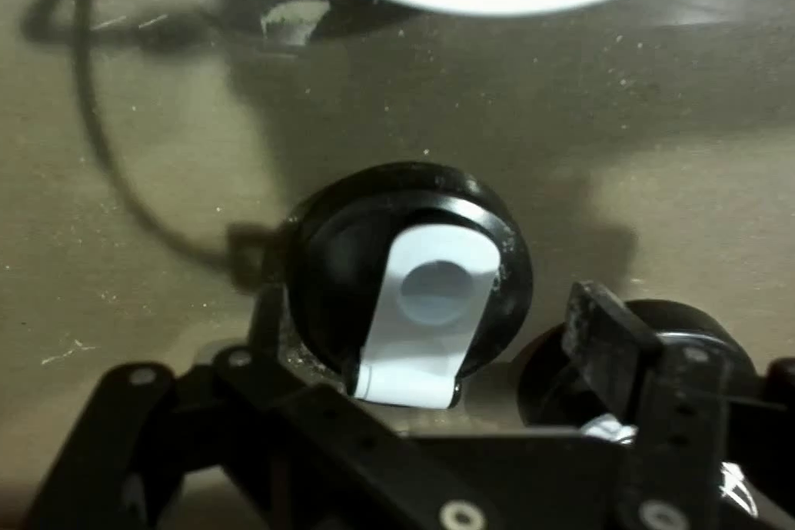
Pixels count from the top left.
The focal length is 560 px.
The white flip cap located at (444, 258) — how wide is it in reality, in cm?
3.4 cm, roughly.
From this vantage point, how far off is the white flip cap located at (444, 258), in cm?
About 17.6 cm from the camera.
